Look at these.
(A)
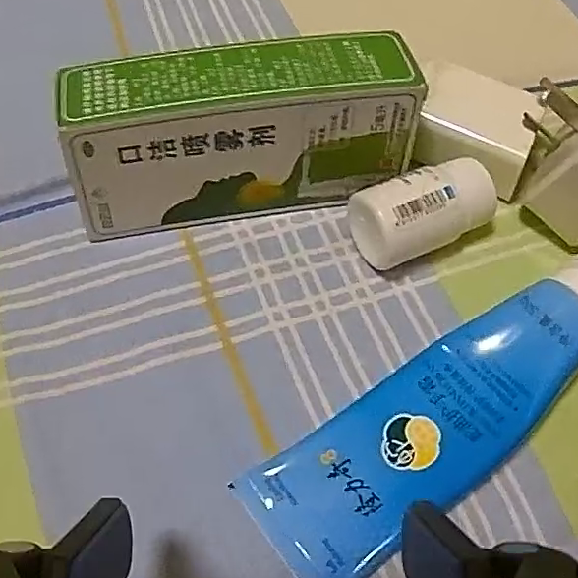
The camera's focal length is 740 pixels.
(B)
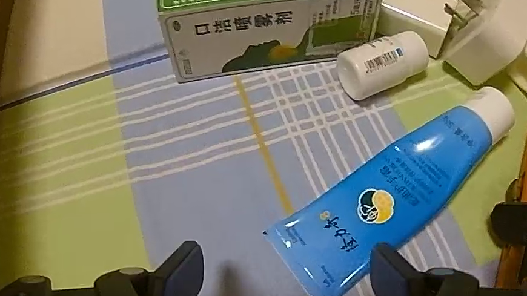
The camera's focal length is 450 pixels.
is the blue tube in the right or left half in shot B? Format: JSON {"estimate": "right"}
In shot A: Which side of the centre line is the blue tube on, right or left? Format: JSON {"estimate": "right"}
